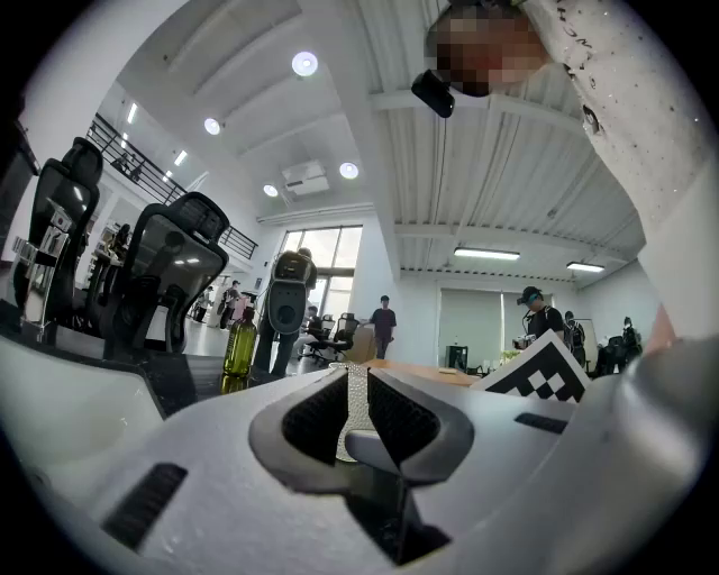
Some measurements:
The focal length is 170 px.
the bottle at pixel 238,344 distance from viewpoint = 0.30 meters.
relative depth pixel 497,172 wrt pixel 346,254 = -3.67 meters.
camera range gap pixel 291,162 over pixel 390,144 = 2.87 meters.
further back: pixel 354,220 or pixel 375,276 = Pixel 354,220.
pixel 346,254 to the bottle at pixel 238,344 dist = 5.04 meters.
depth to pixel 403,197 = 2.49 meters.
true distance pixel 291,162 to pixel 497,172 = 5.61 meters.
